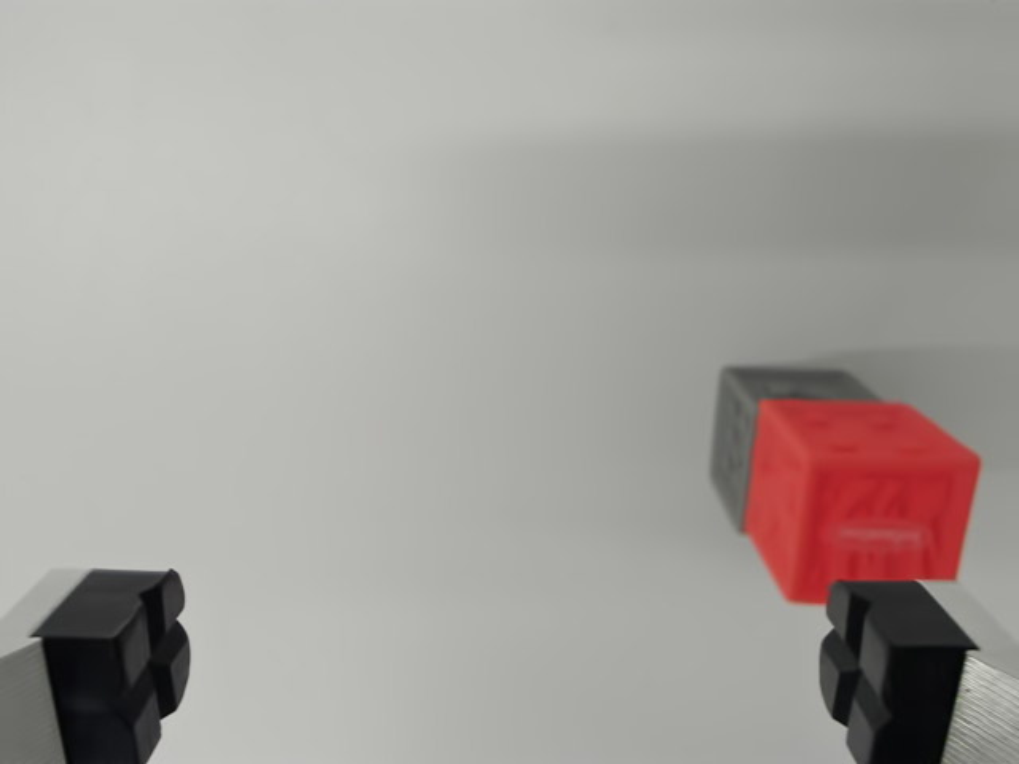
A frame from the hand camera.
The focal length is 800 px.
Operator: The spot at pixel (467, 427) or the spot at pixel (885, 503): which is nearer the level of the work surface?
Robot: The spot at pixel (467, 427)
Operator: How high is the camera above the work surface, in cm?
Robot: 34.3 cm
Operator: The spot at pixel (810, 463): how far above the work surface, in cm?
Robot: 10.6 cm
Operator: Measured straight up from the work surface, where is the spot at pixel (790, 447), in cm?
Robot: 9.1 cm
